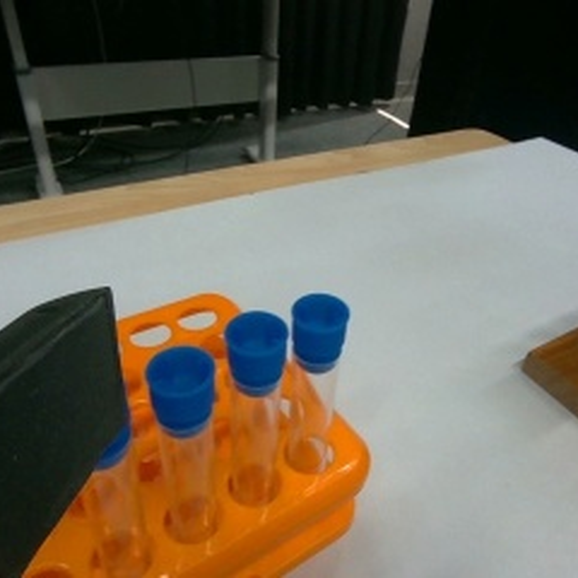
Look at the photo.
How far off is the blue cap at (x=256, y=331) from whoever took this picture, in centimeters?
It's roughly 13.9 cm from the lens.
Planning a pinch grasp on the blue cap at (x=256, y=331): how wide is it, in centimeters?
I'd put it at 1.4 cm.
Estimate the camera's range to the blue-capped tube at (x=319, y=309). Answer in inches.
Looks like 5.9 in.
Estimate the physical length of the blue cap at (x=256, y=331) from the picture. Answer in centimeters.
2.2 cm end to end.
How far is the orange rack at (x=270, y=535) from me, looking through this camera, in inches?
Roughly 6.7 in from the viewpoint.
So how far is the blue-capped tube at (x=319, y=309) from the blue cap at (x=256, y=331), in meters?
That's roughly 0.021 m.
